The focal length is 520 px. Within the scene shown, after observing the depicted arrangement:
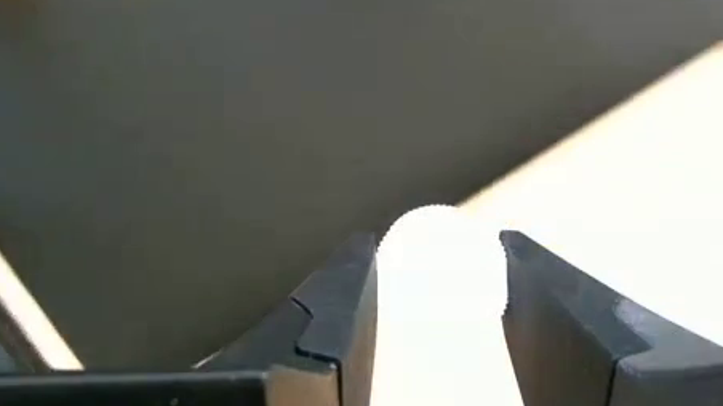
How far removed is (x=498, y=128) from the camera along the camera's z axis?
0.294 meters

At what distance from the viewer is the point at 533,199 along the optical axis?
0.251m

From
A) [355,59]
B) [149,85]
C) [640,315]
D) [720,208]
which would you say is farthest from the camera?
[149,85]

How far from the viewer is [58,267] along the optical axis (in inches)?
14.11

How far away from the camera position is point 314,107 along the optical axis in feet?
1.039

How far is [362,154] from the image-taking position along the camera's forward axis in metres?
0.312

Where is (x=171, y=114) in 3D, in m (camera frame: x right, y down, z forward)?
(-0.120, -0.057, 0.337)

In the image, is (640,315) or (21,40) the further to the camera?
(21,40)

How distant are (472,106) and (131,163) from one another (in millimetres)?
219

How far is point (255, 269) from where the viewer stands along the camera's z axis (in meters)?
0.330

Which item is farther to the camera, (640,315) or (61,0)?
(61,0)

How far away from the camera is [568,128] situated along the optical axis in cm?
28.6

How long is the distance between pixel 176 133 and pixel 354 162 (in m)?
0.117

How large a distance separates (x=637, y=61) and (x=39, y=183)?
38.2 cm

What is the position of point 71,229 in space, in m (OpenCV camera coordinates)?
(-0.189, 0.017, 0.355)

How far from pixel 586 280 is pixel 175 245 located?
30.3 centimetres

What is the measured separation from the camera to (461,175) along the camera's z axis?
11.81 inches

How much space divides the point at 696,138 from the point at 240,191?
25.3 centimetres

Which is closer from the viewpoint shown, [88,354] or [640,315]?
[640,315]

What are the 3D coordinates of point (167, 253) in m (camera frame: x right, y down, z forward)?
(-0.122, 0.031, 0.342)

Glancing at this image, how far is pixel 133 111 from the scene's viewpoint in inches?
13.48

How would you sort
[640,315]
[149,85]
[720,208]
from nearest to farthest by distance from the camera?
[640,315]
[720,208]
[149,85]

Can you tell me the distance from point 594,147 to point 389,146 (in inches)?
4.56
